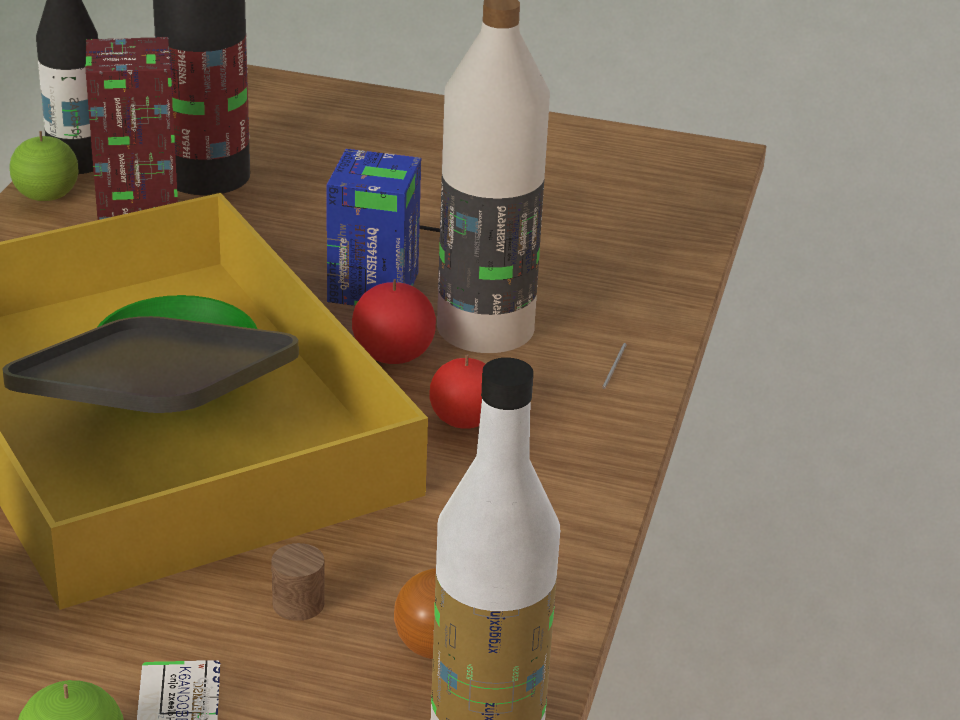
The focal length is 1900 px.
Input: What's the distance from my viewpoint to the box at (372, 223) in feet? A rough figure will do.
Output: 6
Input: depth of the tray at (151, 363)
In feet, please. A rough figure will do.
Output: 5
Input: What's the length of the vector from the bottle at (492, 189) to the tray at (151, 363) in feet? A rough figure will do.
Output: 1
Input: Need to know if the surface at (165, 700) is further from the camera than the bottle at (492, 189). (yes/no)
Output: no
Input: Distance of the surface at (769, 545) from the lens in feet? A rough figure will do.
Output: 9
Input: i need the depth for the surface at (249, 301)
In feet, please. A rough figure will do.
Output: 6
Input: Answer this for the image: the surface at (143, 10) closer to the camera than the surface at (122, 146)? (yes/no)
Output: no
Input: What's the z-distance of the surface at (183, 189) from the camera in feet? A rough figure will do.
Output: 6
